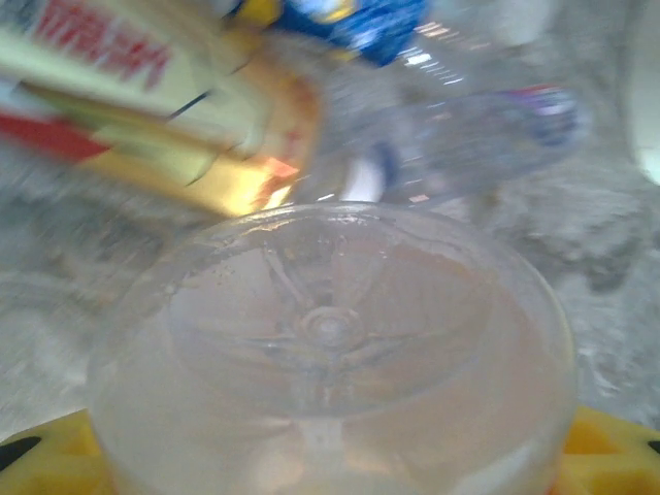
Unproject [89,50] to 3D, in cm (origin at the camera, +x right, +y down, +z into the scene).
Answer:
(-6.4, -5.1, 10.3)

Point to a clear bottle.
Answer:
(330, 352)

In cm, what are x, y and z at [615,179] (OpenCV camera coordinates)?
(27.5, -6.7, 39.3)

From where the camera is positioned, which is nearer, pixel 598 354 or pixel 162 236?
pixel 162 236

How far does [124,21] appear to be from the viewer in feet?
0.35

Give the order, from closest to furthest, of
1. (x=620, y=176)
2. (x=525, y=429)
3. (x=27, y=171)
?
(x=525, y=429) < (x=27, y=171) < (x=620, y=176)

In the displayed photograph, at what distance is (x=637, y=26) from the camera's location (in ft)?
1.24

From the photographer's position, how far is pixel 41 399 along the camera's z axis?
0.16 metres

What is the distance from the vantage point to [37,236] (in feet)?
0.51

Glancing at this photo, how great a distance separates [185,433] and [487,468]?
0.05 metres

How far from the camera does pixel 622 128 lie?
15.38 inches

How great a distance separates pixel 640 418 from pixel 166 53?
609 millimetres

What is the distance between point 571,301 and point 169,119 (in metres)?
0.38

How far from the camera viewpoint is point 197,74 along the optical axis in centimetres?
11.8

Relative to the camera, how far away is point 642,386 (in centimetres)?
47.4

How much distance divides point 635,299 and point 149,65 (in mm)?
519

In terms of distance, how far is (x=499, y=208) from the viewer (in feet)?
0.99

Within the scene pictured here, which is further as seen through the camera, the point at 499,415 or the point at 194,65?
the point at 194,65
